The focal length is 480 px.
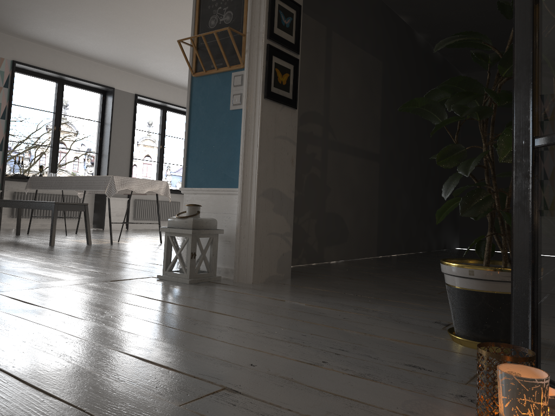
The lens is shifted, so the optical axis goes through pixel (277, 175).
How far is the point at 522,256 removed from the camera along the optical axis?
1.26 meters

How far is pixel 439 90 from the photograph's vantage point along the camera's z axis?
2205 millimetres

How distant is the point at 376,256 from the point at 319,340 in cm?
389

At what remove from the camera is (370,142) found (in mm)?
5349

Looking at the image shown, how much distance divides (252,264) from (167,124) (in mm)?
48456

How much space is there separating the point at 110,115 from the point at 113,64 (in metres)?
0.92

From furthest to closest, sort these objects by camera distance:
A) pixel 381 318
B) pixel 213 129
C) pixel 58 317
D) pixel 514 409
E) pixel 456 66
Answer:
pixel 456 66, pixel 213 129, pixel 381 318, pixel 58 317, pixel 514 409

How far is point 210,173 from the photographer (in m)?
3.31

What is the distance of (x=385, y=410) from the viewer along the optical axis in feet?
3.67

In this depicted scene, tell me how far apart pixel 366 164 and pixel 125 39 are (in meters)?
4.38

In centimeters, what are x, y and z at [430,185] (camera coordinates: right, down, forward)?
(220, 15, 693)

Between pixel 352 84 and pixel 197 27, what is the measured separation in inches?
80.3

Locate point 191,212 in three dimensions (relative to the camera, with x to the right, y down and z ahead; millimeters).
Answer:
(-547, 236, 3034)

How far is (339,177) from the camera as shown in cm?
477

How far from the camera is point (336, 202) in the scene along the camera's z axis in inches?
186

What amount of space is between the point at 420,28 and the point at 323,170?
308cm

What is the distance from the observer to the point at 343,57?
4869 mm

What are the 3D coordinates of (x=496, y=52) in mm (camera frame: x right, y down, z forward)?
(852, -476, 1864)

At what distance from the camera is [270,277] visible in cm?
312

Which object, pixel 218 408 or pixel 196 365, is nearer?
pixel 218 408

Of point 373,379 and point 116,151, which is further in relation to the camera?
point 116,151

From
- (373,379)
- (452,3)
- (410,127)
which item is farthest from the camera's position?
(410,127)

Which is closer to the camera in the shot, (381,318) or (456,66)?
(381,318)
